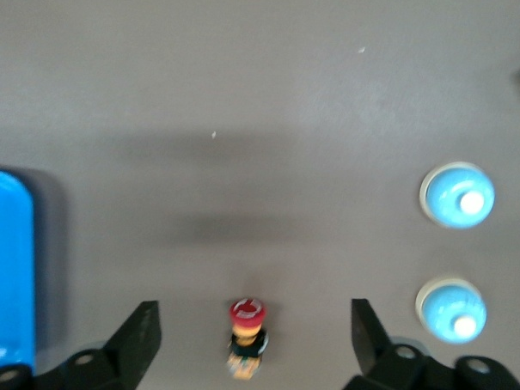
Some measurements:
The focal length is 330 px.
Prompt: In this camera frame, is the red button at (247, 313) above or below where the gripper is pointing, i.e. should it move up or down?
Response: To face the red button at (247, 313) head-on, the arm should shift in its camera frame down.

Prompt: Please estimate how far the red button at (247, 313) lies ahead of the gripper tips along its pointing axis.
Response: The forward distance from the fingertips along the approach axis to the red button at (247, 313) is 17.2 cm.

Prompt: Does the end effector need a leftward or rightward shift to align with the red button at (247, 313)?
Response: Aligning the TCP with the red button at (247, 313) requires a shift to the left.

